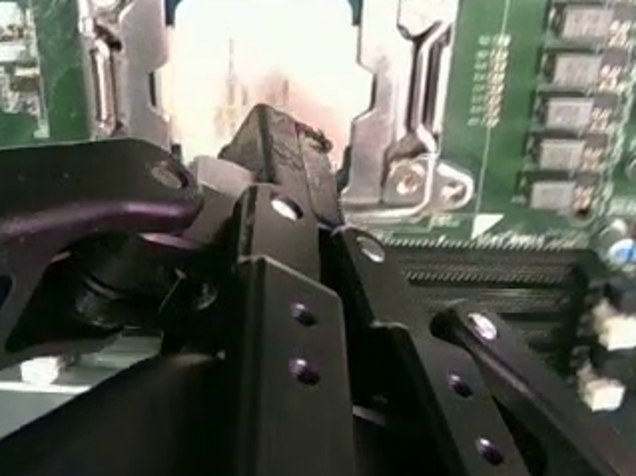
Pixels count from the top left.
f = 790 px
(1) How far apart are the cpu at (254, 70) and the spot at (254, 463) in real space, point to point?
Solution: approximately 12.2 centimeters
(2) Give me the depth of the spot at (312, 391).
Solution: approximately 8.2 centimeters
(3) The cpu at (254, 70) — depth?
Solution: approximately 17.6 centimeters
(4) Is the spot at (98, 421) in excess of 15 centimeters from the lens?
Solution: nope
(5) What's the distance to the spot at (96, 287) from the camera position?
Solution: approximately 10.5 centimeters
